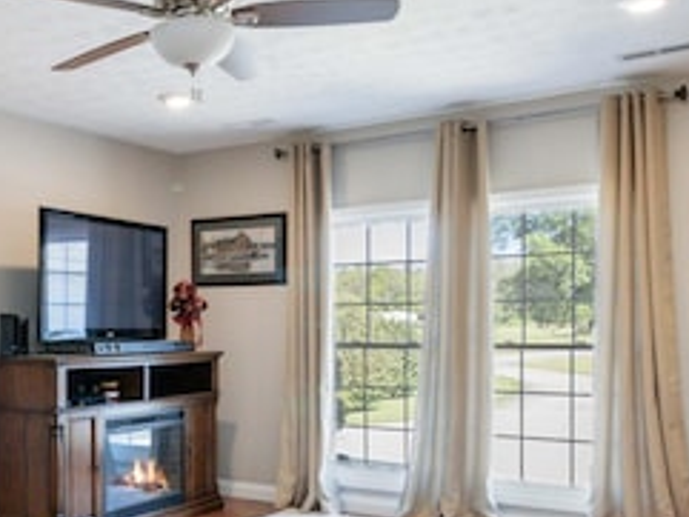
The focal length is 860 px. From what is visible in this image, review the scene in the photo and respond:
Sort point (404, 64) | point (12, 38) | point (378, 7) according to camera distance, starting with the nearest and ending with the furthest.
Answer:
point (378, 7) → point (12, 38) → point (404, 64)

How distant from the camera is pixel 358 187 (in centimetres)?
621

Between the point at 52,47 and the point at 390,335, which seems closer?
the point at 52,47

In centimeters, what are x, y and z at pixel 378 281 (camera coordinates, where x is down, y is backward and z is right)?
(18, -619, 20)

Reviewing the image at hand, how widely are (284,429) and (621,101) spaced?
290 cm

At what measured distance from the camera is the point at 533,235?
5756 mm

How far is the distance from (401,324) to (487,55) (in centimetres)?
204

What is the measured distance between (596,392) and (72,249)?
10.5 ft

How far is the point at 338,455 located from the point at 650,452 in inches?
80.9

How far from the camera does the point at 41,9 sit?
11.8ft

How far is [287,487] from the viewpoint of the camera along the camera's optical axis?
5975 millimetres

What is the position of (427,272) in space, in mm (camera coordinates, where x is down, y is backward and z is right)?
(113, -5749, 491)

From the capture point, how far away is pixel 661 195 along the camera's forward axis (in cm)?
525

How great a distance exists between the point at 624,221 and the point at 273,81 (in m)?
2.12

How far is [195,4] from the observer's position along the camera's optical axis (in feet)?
9.97

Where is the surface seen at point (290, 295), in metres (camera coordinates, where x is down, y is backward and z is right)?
(0.27, -6.16, -0.41)

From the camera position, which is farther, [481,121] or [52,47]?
[481,121]

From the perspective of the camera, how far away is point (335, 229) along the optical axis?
6286 millimetres

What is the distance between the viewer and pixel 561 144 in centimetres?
564

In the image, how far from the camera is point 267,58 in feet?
14.6

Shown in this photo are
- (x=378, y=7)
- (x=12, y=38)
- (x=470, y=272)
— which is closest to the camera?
(x=378, y=7)

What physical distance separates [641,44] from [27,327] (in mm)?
3630
